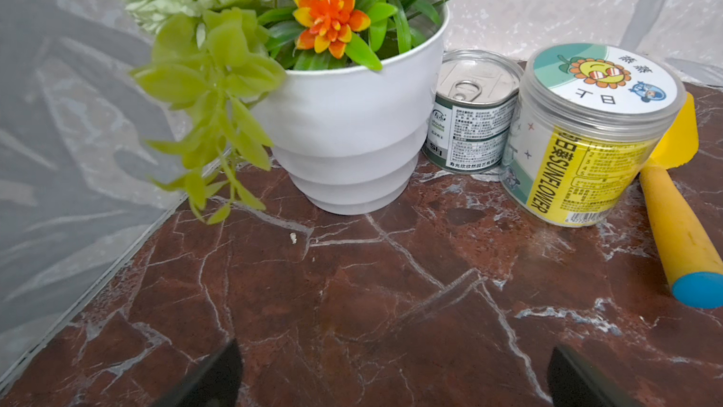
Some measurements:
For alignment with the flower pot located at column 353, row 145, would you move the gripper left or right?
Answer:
Left
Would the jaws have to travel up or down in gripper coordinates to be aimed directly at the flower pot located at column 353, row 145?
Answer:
Up
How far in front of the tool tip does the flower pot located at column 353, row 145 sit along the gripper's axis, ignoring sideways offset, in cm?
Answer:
Approximately 9.4 centimetres
